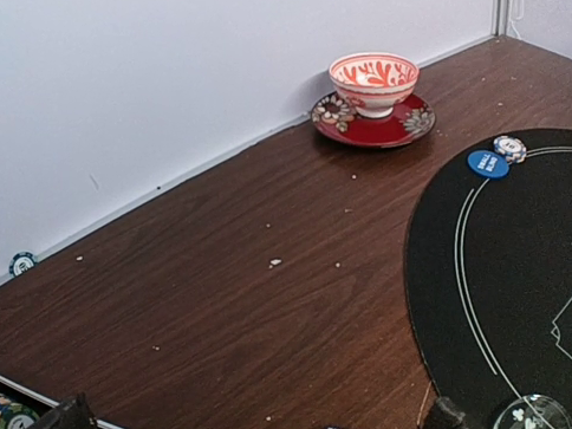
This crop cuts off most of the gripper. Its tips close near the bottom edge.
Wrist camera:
Aligning the TCP with the blue disc near (485,162) requires a shift to the right.
The gripper's remaining advance to be level with the blue disc near (485,162) is 320 mm.
